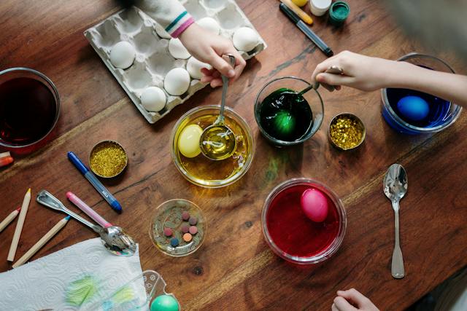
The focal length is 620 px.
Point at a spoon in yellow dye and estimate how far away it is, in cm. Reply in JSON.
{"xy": [218, 130], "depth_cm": 100.3}
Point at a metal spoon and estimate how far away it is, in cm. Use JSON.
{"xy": [395, 196], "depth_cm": 100.0}
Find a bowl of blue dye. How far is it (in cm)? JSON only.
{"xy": [419, 103], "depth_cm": 98.3}
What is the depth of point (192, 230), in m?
0.994
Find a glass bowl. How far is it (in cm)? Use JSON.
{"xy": [205, 164], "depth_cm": 100.6}
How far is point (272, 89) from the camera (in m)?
1.000
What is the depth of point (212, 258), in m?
0.986
